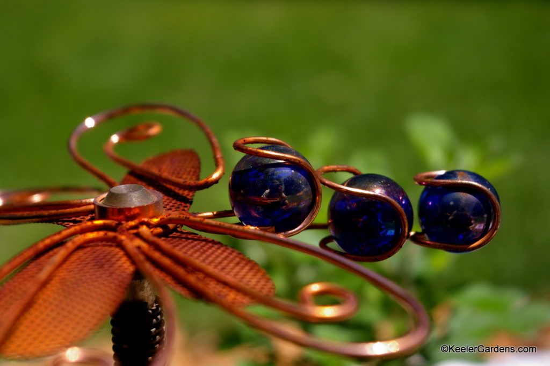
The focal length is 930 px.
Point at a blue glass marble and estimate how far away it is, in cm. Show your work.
Location: (368, 216)
Endpoints: (339, 246), (397, 185)
Apparent size = √((397 − 339)² + (246 − 185)²) = 84 px
Physical size ≈ 1.7 cm
Distance = focal length × physical size ÷ apparent size = 930 × 1.7 ÷ 84 = 18.8 cm
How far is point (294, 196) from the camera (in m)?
0.174
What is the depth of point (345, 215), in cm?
18.4
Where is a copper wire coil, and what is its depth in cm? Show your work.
Location: (144, 135)
Endpoints: (72, 134), (223, 157)
Apparent size = √((223 − 72)² + (157 − 134)²) = 153 px
Physical size ≈ 3.4 cm
Distance = focal length × physical size ÷ apparent size = 930 × 3.4 ÷ 153 = 20.7 cm
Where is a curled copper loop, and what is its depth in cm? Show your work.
Location: (333, 258)
Endpoints: (157, 223), (423, 340)
Apparent size = √((423 − 157)² + (340 − 223)²) = 291 px
Physical size ≈ 4.8 cm
Distance = focal length × physical size ÷ apparent size = 930 × 4.8 ÷ 291 = 15.3 cm
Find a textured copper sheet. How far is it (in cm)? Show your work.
Location: (219, 264)
Endpoints: (164, 241), (274, 291)
Apparent size = √((274 − 164)² + (291 − 241)²) = 121 px
Physical size ≈ 2.2 cm
Distance = focal length × physical size ÷ apparent size = 930 × 2.2 ÷ 121 = 16.9 cm
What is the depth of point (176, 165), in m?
0.209
